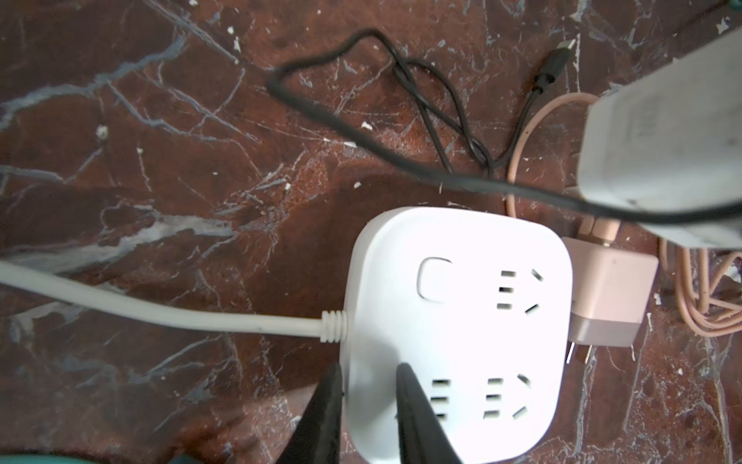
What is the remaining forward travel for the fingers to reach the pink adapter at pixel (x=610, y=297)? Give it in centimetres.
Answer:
3 cm.
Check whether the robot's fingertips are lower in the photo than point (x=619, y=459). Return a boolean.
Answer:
False.
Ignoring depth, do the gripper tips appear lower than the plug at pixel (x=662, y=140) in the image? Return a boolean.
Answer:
True.
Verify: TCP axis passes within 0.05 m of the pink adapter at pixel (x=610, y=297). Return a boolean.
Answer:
False
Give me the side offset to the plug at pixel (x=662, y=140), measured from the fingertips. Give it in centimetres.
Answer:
Right: 7 cm.
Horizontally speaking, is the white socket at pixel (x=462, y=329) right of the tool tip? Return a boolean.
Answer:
True
